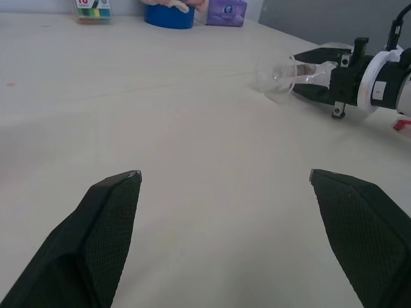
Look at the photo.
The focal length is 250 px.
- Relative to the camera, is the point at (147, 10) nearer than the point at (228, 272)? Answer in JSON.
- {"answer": false}
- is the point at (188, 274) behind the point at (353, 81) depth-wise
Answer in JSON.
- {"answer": false}
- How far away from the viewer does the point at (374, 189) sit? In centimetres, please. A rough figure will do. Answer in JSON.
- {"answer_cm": 7}
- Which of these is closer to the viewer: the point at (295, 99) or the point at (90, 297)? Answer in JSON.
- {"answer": "point at (90, 297)"}
